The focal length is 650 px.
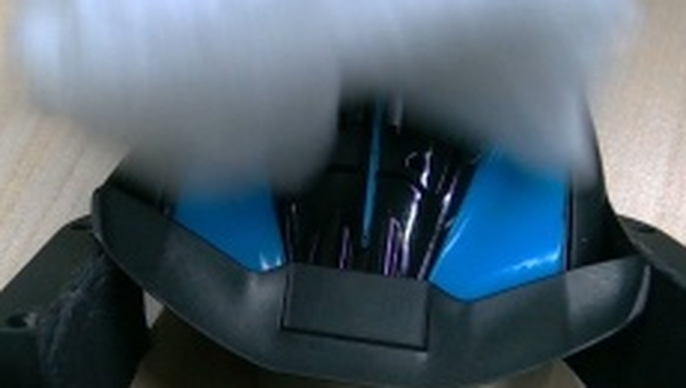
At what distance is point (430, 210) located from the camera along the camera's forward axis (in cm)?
7.8

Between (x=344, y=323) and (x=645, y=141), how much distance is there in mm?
85

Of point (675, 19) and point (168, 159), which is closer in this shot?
point (168, 159)

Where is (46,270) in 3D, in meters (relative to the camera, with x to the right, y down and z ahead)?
(-0.034, 0.009, 0.071)

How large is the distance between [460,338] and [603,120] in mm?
76

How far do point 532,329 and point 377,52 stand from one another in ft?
0.11

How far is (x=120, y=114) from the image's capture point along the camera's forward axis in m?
0.06

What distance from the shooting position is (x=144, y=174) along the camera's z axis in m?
0.08

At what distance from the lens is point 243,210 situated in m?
0.08

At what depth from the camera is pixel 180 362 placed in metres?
0.10

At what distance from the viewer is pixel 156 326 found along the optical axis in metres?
0.10

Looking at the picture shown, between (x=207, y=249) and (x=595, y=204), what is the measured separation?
46 millimetres

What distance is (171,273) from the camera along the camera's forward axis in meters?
0.07

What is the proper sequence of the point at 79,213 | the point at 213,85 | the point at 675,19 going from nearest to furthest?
the point at 213,85
the point at 79,213
the point at 675,19

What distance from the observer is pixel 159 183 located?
77 millimetres

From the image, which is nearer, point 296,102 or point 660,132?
point 296,102

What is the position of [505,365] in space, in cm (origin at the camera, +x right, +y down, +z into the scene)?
(1.7, 1.8, 6.8)

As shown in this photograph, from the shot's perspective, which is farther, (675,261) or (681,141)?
(681,141)

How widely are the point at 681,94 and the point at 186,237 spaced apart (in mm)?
106

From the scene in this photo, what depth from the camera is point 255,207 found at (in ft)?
0.25

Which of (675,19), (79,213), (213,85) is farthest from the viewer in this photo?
(675,19)

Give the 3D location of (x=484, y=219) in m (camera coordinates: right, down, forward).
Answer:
(0.016, 0.003, 0.077)

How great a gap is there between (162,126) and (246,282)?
0.062 feet
